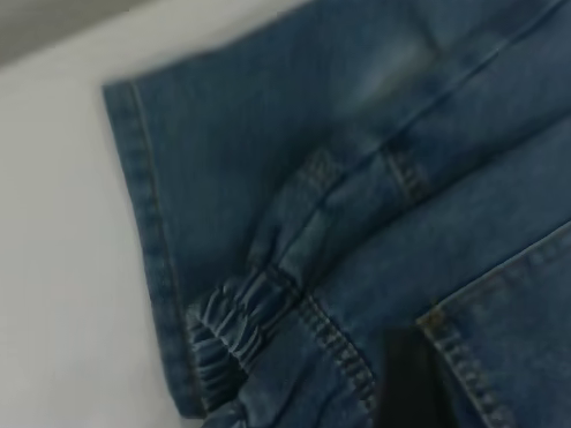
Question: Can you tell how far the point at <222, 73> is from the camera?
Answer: Around 38.2 centimetres.

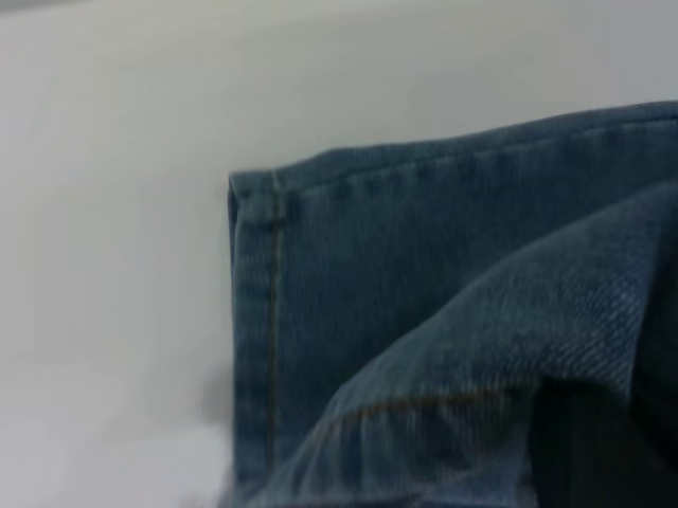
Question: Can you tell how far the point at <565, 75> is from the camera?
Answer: Around 30.9 centimetres.

